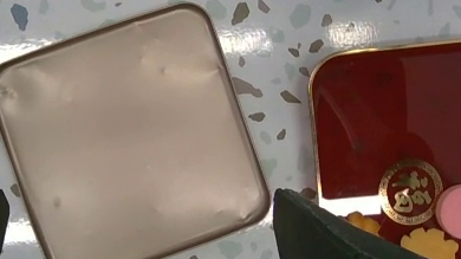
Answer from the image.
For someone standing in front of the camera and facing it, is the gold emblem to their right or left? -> left
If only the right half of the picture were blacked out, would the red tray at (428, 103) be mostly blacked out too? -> yes
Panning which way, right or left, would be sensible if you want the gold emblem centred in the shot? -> right
